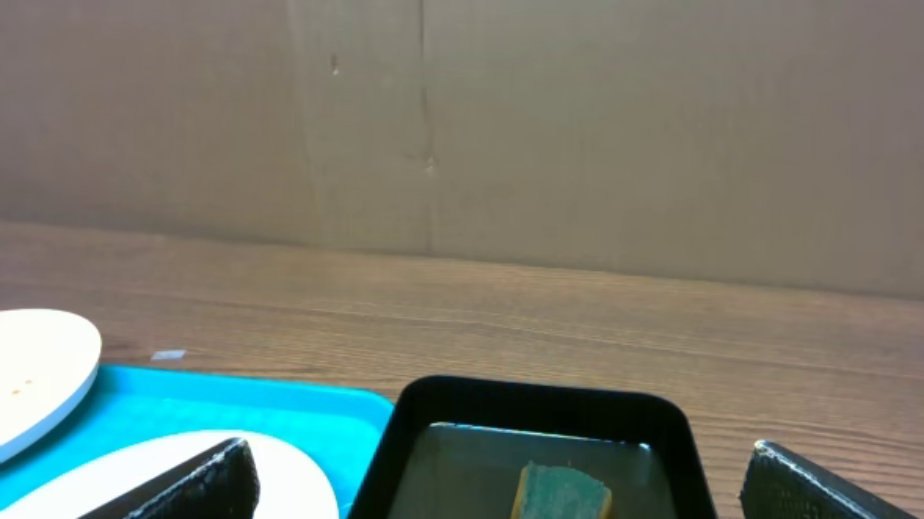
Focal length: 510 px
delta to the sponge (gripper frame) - Right 3.2cm / down 15.4cm / forward 12.1cm.
